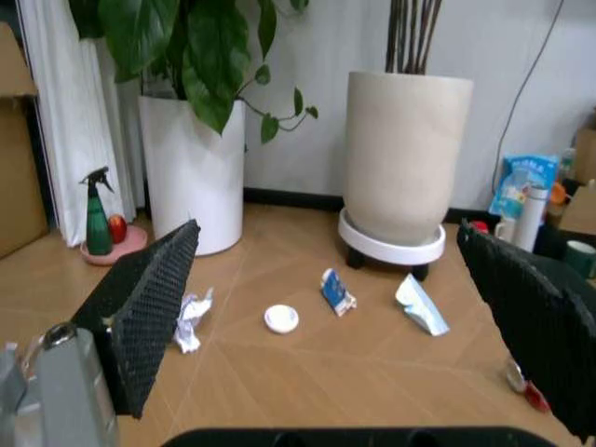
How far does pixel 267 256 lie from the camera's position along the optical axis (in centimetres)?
116.0

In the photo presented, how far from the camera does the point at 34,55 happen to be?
3.349 feet

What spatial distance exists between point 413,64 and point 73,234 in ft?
4.265

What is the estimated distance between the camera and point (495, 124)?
1.398 m

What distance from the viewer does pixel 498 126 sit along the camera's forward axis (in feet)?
4.585

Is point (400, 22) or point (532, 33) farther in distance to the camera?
point (532, 33)

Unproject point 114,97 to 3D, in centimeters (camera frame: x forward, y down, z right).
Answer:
(113.4, -36.1, -67.3)

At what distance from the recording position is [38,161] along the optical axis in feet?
3.800

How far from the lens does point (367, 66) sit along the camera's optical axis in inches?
55.33

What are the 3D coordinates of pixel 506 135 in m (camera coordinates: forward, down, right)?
(1.404, -0.317, 1.005)

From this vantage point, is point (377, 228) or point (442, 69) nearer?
point (377, 228)

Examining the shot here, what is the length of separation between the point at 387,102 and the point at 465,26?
28.02 inches

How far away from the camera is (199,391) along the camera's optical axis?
2.183ft

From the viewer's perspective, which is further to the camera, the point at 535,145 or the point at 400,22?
the point at 535,145

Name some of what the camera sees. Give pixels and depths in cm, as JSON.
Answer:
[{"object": "white disc", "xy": [280, 320], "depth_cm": 85.4}, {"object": "blue-and-white packet", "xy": [335, 291], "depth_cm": 92.9}]

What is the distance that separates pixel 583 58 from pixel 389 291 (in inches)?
47.52

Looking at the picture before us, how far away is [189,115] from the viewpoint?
98.6 centimetres

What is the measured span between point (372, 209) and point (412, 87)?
1.026 ft
